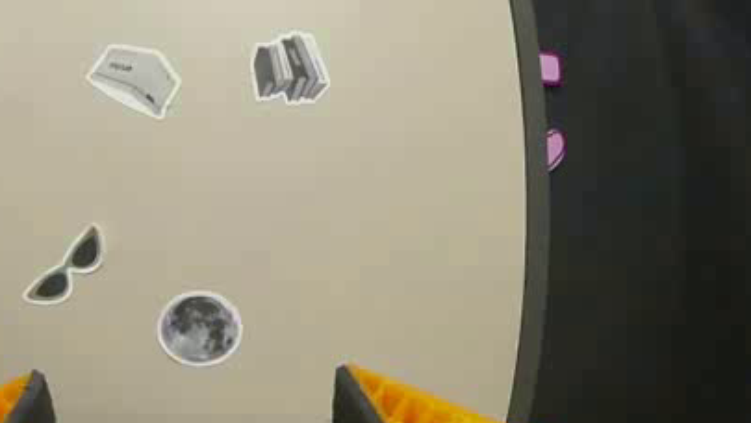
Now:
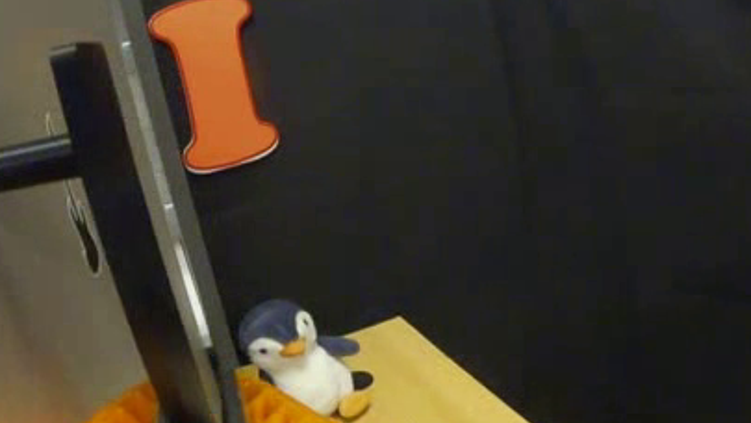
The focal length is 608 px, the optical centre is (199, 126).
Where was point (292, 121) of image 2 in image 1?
hidden
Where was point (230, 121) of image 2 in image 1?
hidden
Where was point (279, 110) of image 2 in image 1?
hidden
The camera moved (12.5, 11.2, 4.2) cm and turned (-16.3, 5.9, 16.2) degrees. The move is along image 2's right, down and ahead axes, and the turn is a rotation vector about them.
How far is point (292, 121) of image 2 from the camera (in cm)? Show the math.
Match in image 1: hidden, so can't triangulate
Depth ≈ 116.8 cm
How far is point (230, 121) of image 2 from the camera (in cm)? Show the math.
Match in image 1: hidden, so can't triangulate
Depth ≈ 115.6 cm
